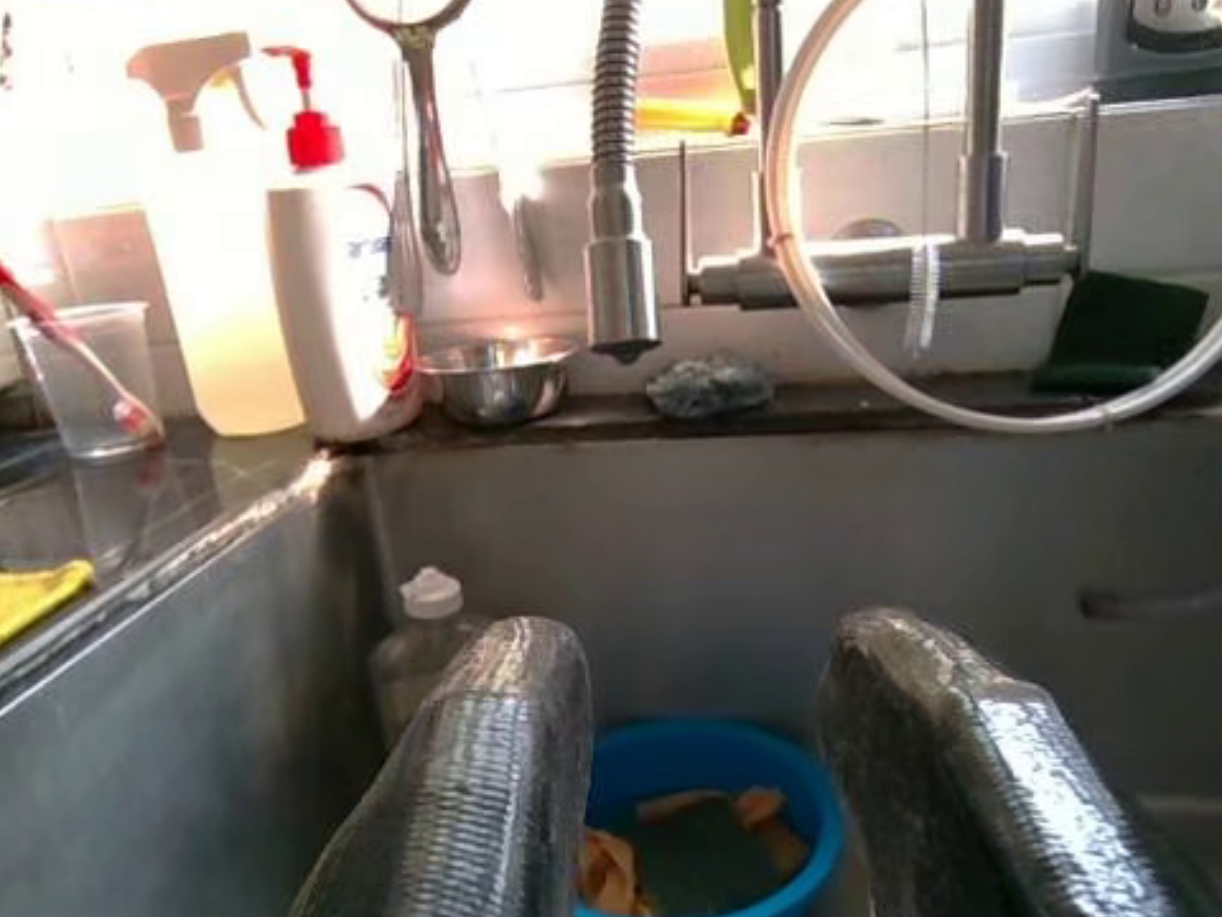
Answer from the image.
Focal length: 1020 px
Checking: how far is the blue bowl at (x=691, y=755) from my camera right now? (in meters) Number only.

0.561

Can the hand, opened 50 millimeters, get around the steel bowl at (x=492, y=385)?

no

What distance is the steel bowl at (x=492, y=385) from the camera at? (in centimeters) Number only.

52.8

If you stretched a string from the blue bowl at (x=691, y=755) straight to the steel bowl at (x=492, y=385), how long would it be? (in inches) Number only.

8.9

